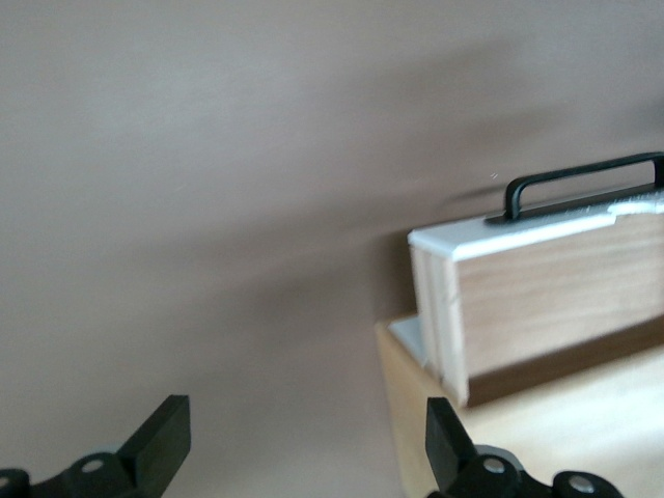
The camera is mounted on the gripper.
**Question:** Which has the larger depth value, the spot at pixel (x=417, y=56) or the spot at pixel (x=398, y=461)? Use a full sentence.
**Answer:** Of the spot at pixel (x=417, y=56) and the spot at pixel (x=398, y=461), the more distant from the viewpoint is the spot at pixel (x=398, y=461).

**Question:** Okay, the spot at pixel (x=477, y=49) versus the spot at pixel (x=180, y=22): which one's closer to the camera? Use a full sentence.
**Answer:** Of the two, the spot at pixel (x=477, y=49) and the spot at pixel (x=180, y=22), the one nearest the camera is the spot at pixel (x=180, y=22).

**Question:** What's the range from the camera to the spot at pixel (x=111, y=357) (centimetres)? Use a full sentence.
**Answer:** The range from the camera to the spot at pixel (x=111, y=357) is 43 cm.

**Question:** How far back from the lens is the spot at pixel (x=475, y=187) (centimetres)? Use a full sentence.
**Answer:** From where the picture was taken, the spot at pixel (x=475, y=187) is about 48 cm away.

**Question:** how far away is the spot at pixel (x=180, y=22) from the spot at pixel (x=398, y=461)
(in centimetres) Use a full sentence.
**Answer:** The distance of the spot at pixel (x=398, y=461) from the spot at pixel (x=180, y=22) is about 57 cm.

